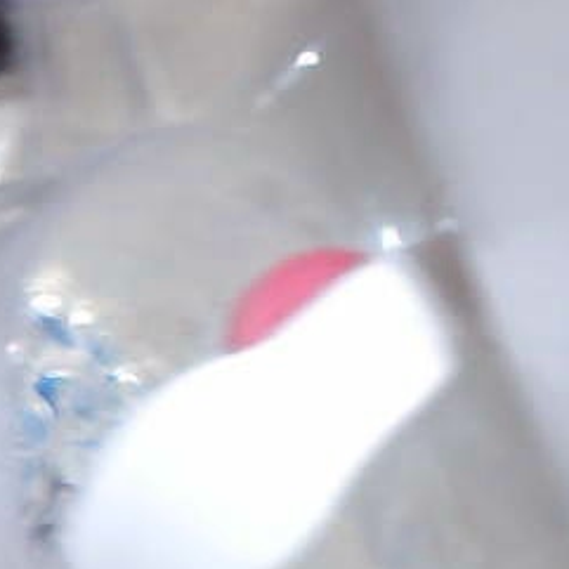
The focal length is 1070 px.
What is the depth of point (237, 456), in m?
0.102
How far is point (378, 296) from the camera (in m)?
0.113
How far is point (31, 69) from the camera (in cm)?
15.0
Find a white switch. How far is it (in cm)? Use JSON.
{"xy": [258, 442], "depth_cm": 10.3}
